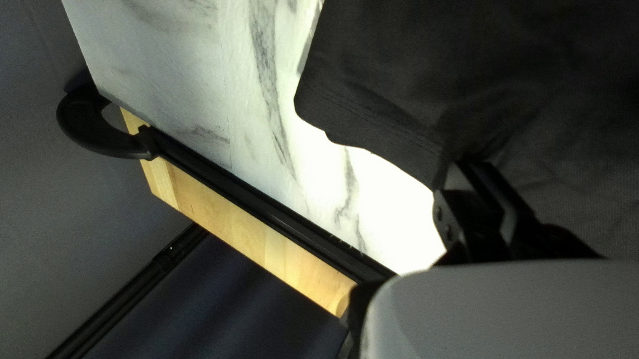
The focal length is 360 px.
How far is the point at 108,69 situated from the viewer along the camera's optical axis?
0.301 metres

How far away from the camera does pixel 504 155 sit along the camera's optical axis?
0.482ft

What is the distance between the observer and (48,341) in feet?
1.675

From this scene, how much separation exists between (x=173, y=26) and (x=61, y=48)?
164 mm

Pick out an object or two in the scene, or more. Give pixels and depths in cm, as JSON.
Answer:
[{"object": "wooden strip", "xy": [227, 232], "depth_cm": 41.9}, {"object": "black rail", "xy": [266, 208], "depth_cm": 29.7}]

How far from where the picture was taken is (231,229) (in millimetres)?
407

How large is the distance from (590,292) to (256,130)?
209mm

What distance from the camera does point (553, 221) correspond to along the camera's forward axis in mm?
162

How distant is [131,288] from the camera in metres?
0.603

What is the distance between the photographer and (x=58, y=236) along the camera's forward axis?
42.8 centimetres

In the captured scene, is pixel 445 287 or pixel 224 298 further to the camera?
pixel 224 298

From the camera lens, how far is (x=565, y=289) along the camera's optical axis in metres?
0.076

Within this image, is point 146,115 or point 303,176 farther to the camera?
point 146,115

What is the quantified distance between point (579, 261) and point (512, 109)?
70mm

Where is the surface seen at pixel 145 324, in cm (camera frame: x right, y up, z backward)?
(-28.5, -21.8, -59.0)

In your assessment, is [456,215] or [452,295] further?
[456,215]

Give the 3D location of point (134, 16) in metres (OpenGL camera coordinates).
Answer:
(-0.122, 0.113, -0.238)

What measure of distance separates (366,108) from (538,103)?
0.067 metres
